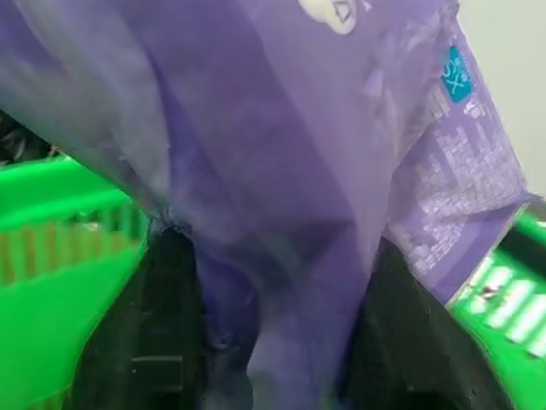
the purple packet near 235,92 depth (meters) = 0.061
the point at 431,81 depth (meters) = 0.104
the point at 227,191 depth (meters) = 0.065
the point at 227,118 depth (meters) = 0.062
